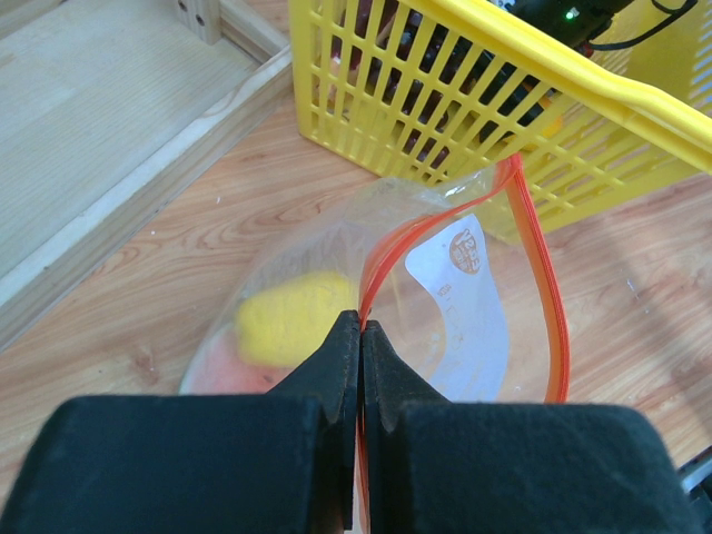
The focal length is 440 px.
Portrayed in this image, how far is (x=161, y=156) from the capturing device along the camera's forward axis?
0.351 metres

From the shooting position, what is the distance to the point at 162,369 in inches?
13.85

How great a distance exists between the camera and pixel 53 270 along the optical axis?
31.6 centimetres

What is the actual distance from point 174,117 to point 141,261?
147mm

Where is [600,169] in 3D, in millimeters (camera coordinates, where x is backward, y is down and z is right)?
(-296, -70, 163)

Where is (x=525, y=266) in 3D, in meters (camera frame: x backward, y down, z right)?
(-0.458, -0.005, 0.172)

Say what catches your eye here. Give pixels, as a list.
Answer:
- zipper (534,256)
- zip-top bag (335,238)

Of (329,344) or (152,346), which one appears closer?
(329,344)

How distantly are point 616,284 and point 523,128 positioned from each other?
282mm

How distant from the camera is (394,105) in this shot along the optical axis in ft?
1.072

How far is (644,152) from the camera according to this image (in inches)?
10.25

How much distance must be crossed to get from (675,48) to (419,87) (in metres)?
0.229

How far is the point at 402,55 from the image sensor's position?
11.48 inches

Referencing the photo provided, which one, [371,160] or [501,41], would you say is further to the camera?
[371,160]

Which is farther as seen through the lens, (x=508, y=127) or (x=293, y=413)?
(x=508, y=127)

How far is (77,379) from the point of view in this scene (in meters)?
0.336

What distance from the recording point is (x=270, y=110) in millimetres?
440

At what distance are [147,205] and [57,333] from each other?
0.406ft
